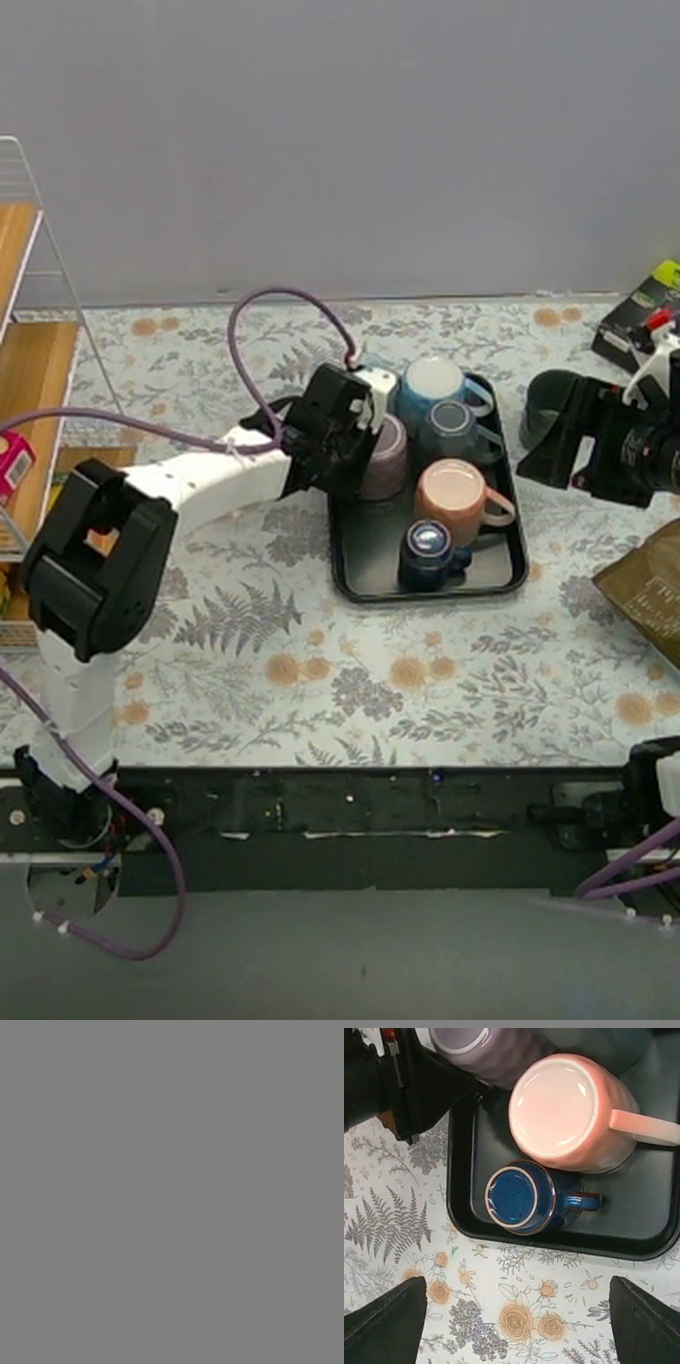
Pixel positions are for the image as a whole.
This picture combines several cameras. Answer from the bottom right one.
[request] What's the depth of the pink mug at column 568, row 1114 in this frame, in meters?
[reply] Approx. 0.299 m
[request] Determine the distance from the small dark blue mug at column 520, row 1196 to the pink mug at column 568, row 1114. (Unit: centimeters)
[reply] Approx. 7.5 cm
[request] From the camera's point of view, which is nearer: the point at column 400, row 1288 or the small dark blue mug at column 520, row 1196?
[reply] The point at column 400, row 1288
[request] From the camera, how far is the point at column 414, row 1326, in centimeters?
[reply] Approx. 13.0 cm
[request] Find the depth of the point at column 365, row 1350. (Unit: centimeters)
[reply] Approx. 9.0 cm
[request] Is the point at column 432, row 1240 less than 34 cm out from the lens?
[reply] No
